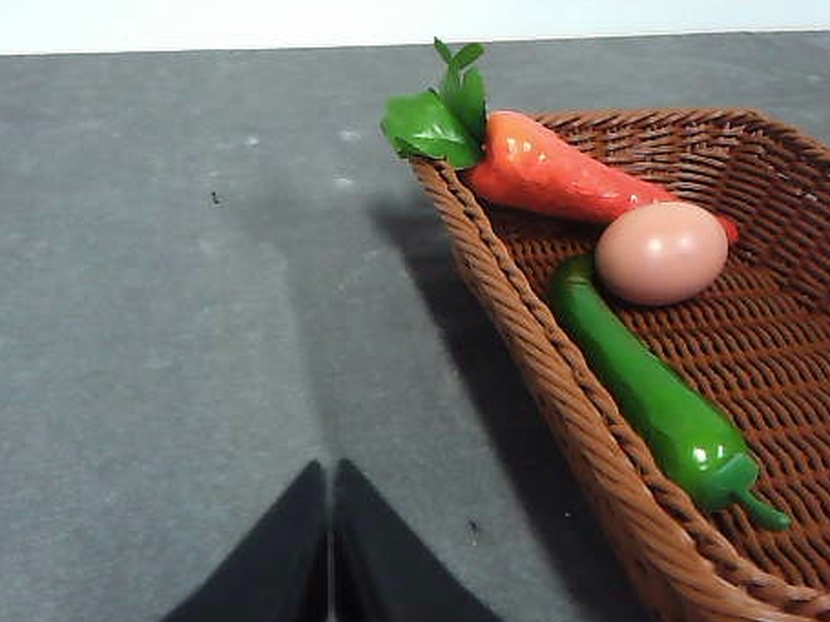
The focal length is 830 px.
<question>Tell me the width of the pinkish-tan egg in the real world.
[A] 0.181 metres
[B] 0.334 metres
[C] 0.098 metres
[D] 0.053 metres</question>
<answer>[D]</answer>
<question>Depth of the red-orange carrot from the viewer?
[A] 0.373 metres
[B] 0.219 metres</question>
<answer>[A]</answer>
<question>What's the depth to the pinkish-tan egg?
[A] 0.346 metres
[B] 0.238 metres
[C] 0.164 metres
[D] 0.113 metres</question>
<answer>[A]</answer>
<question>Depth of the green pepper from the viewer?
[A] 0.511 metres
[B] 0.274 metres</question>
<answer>[B]</answer>
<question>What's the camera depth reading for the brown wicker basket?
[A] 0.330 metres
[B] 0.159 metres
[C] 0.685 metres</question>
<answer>[A]</answer>
